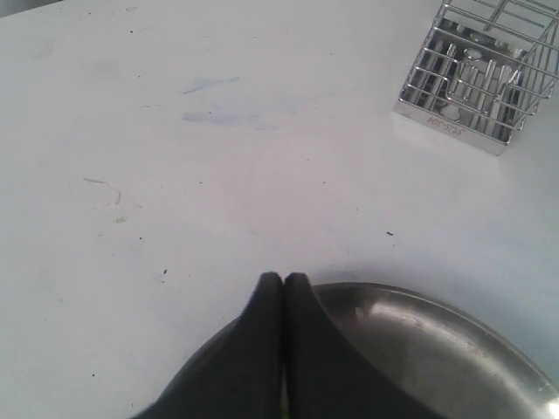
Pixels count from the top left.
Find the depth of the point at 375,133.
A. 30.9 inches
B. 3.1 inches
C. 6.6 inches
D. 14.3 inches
D
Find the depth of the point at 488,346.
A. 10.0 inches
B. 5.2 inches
A
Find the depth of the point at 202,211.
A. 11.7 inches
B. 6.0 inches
A
